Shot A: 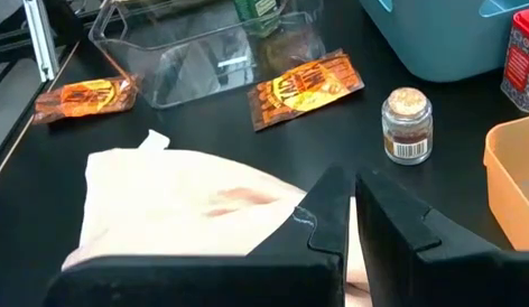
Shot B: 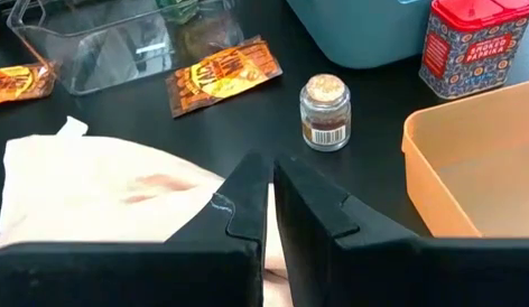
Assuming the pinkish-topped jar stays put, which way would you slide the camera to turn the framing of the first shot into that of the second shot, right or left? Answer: Right
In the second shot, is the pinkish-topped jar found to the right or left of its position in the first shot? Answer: Left
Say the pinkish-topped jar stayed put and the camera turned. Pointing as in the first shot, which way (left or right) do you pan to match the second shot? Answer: Right
